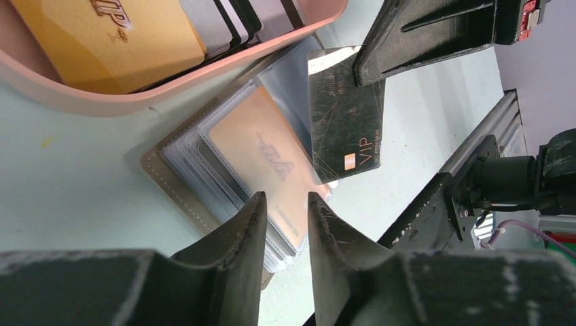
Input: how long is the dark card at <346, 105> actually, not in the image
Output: ~87 mm
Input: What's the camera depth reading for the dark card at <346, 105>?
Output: ~187 mm
